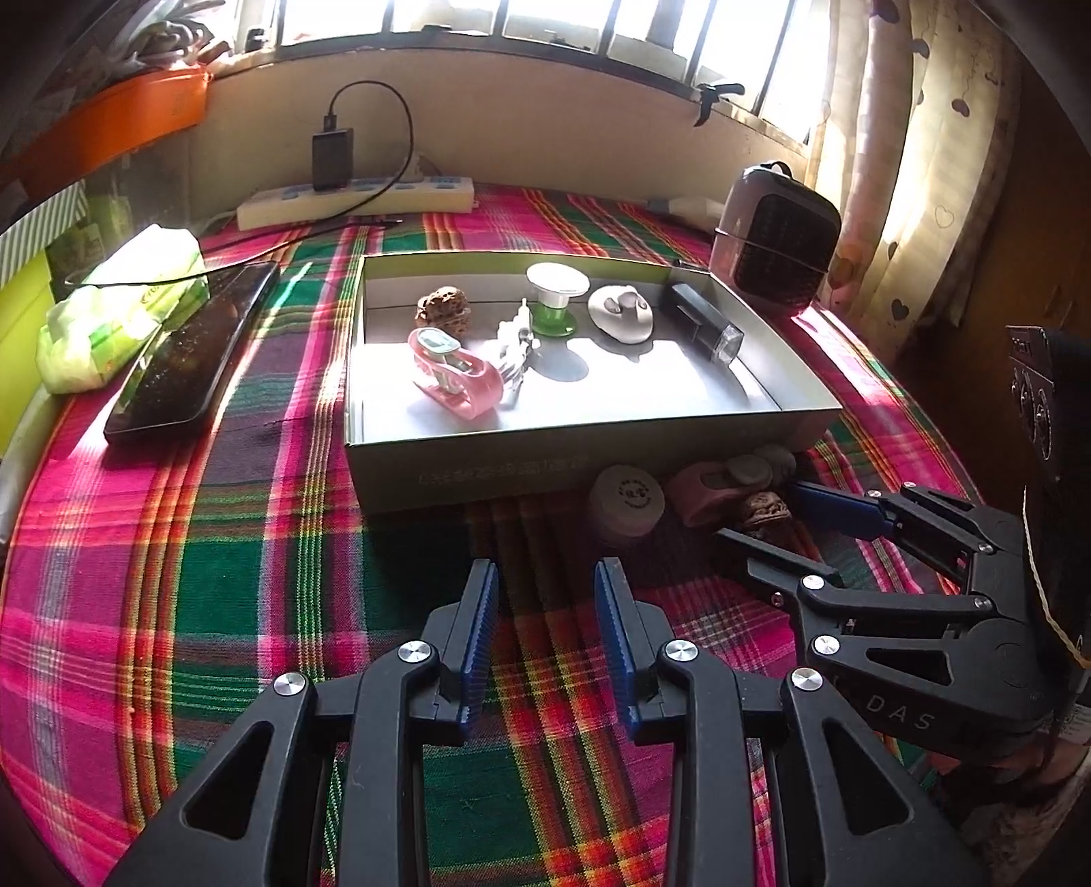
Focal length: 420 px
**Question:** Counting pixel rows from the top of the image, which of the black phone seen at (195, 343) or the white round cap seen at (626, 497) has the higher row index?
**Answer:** The white round cap

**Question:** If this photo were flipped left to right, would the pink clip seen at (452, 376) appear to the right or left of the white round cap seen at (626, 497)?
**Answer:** Right

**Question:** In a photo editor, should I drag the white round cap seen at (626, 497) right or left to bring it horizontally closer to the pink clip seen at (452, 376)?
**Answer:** Left

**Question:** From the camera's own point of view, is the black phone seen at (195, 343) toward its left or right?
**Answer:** Left

